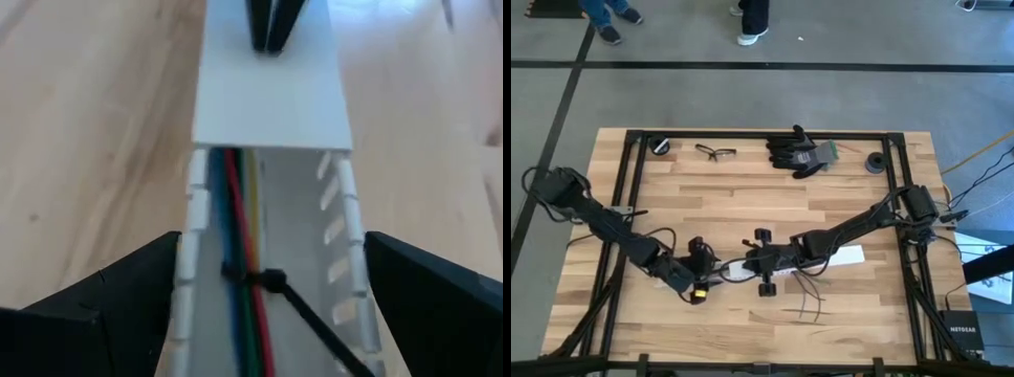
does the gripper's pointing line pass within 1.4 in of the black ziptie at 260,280 Yes.
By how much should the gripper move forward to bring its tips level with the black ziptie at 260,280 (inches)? 0.6 in.
